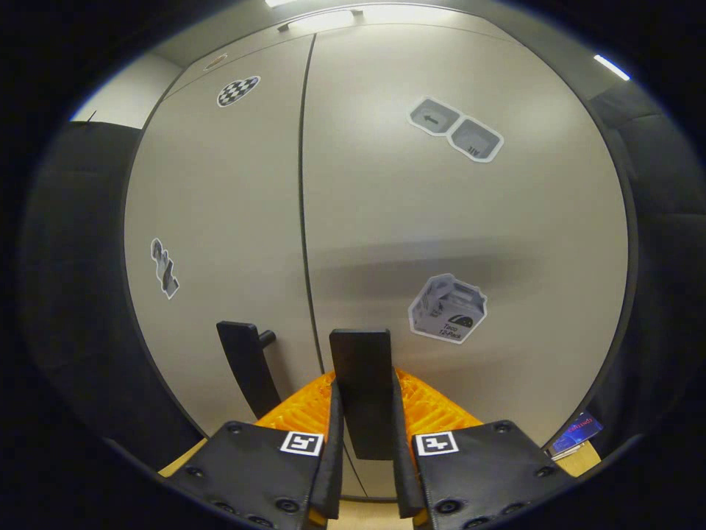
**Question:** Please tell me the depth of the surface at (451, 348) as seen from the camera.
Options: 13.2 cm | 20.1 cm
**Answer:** 13.2 cm

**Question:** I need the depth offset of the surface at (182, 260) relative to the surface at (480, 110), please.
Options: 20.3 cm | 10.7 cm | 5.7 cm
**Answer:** 5.7 cm

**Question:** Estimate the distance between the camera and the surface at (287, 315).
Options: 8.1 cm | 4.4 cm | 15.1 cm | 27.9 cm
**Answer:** 15.1 cm

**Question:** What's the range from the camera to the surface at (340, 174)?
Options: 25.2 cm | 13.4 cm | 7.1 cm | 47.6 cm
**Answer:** 13.4 cm

